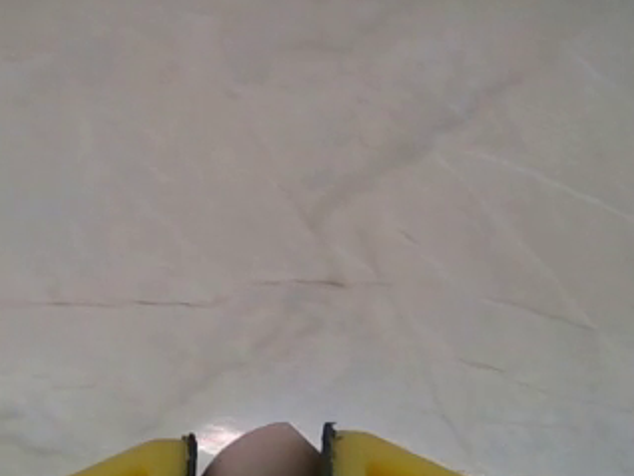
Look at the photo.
Question: If I drew a straight line from the point at <331, 68> to the point at <543, 24>, how long would it be?
a) 2.0 inches b) 3.6 inches c) 1.2 inches d) 6.2 inches
Answer: a) 2.0 inches

Question: Let me know the depth of the point at <383, 317>.
a) 1.6 inches b) 8.0 inches c) 4.7 inches d) 2.8 inches
Answer: b) 8.0 inches

Question: If I'm looking through this camera, how far away is the point at <477, 293>?
a) 7.6 inches b) 15.9 inches c) 33.0 inches d) 3.7 inches
Answer: a) 7.6 inches

Question: I'm checking: the point at <331, 68> further than 4 inches from the camera?
a) No b) Yes
Answer: b) Yes

